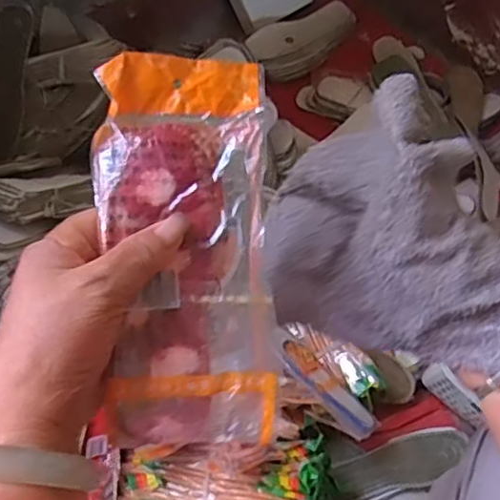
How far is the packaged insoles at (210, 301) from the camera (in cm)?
32.6
